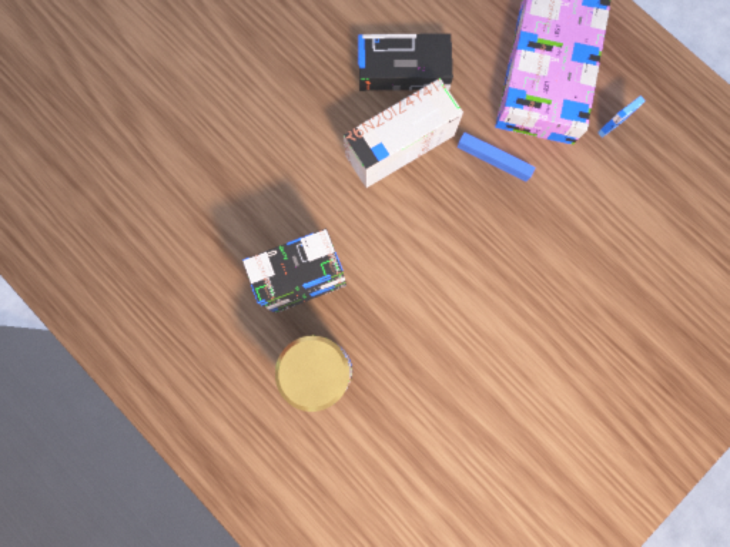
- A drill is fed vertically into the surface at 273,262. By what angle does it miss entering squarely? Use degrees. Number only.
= 0
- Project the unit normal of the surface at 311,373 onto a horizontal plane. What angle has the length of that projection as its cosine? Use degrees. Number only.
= 90
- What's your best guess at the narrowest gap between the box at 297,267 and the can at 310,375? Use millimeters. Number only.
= 45
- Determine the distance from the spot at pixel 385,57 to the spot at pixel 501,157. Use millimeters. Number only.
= 173
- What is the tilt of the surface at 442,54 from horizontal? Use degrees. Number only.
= 0
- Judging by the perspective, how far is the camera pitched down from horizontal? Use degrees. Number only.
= 81
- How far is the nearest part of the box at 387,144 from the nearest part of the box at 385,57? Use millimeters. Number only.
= 19
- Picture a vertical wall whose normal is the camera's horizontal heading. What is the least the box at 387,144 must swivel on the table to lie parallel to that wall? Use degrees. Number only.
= 32
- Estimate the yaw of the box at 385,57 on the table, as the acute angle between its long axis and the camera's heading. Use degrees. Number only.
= 89
